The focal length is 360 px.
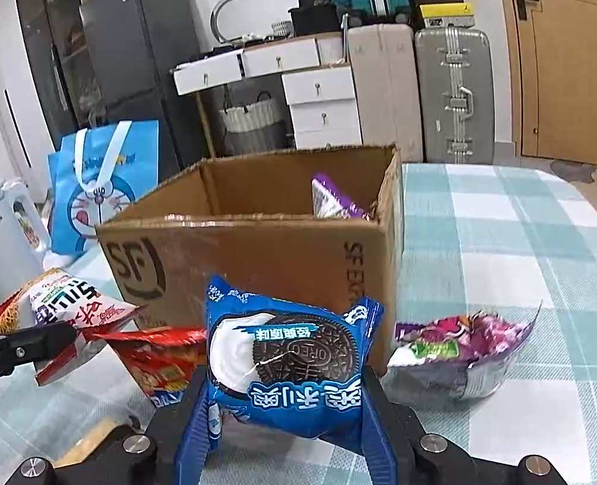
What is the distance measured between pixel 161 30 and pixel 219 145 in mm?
852

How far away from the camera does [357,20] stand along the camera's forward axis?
4.853 ft

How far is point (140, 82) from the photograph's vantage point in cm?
188.7

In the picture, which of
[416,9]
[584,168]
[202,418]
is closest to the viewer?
[202,418]

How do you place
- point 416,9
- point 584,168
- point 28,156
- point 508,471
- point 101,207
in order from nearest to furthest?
1. point 508,471
2. point 101,207
3. point 416,9
4. point 584,168
5. point 28,156

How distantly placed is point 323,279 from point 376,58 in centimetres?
161.9

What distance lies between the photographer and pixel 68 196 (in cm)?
59.9

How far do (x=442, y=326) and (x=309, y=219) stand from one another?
0.10 metres

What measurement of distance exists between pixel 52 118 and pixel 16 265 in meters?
2.50

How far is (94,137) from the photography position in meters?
0.59

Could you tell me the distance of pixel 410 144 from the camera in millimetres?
1661

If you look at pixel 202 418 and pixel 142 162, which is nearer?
pixel 202 418

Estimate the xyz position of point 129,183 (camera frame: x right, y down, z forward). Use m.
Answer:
(-0.312, -0.118, 0.620)

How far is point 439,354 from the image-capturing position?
0.520 feet

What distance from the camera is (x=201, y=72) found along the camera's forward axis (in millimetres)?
1739

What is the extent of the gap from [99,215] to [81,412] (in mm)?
490

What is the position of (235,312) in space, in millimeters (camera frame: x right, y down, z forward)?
(-21, 23, 116)

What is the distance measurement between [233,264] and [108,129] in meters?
0.56

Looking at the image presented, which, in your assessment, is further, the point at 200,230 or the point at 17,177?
the point at 17,177

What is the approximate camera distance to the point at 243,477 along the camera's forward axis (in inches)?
6.43

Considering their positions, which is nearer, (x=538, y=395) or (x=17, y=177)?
(x=538, y=395)

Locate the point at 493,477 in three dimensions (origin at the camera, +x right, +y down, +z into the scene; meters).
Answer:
(0.046, 0.052, 0.061)

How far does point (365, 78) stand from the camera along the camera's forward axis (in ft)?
5.13
